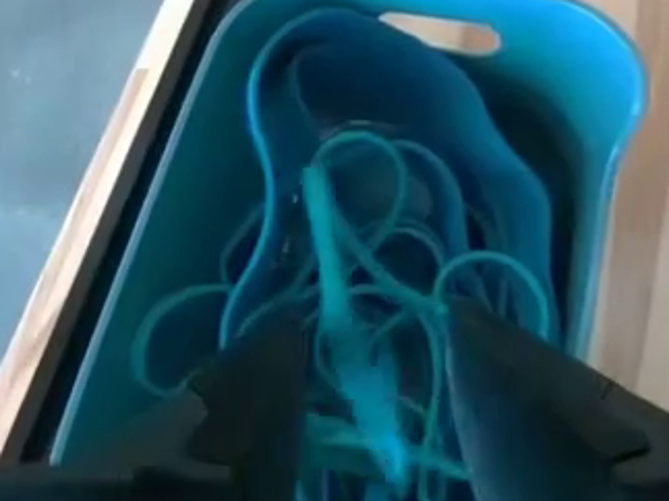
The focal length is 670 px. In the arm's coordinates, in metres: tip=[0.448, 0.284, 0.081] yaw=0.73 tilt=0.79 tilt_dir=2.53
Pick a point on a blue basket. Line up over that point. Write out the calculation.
Blue basket: at (570, 34)
Going straight down, the gripper lands at: (420, 391)
Error right in the picture ~ 0.043 m
Error up in the picture ~ 0.076 m
Picture right, in the arm's axes = (cos(yaw), sin(yaw)) = (cos(0.73), sin(0.73)) = (0.745, 0.667)
Picture up, in the arm's axes = (-sin(yaw), cos(yaw)) = (-0.667, 0.745)
Move = error right * picture right + error up * picture up = 0.043 * (0.745, 0.667) + 0.076 * (-0.667, 0.745) = (-0.019, 0.085) m
Goal = tip + move = (0.448, 0.284) + (-0.019, 0.085) = (0.429, 0.369) m
Distance to move = sqrt((-0.019)**2 + 0.085**2) = 0.087 m
Lined up before moving (within 0.02 m)? 0.087 >= 0.02, so no
